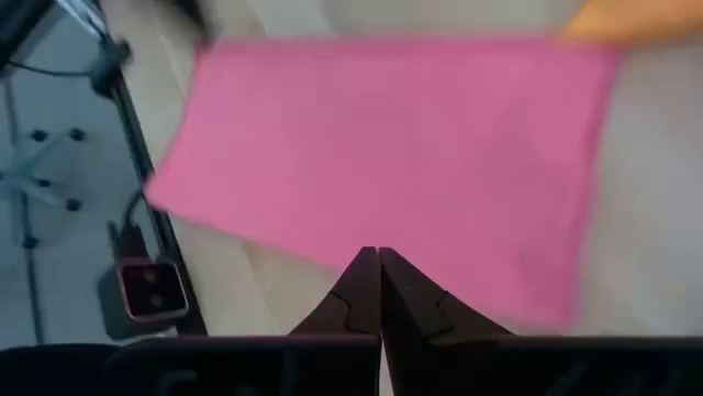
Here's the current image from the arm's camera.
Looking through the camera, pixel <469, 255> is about 186 mm away.
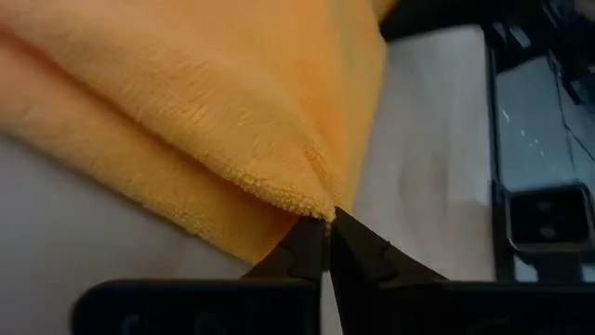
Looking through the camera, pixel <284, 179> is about 100 mm away.
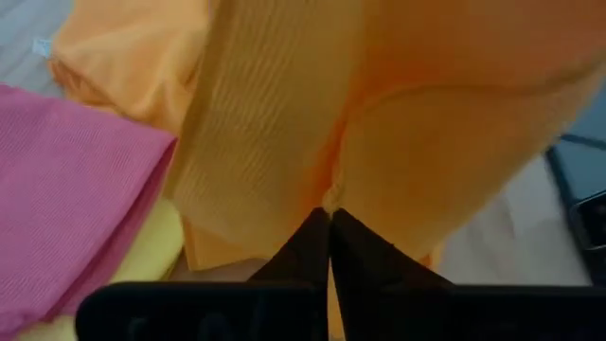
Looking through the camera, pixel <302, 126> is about 105 mm away.
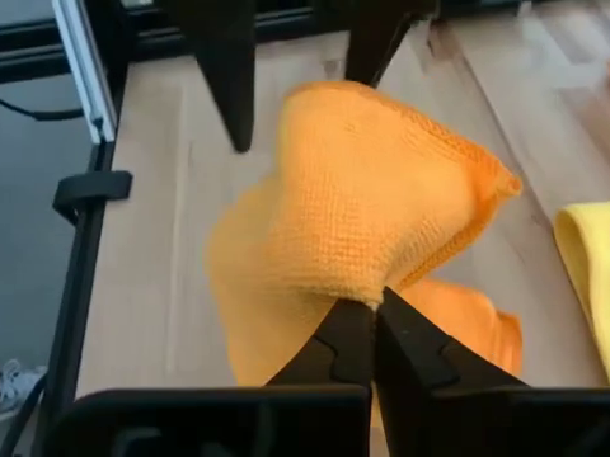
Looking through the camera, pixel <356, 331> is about 76 mm away.
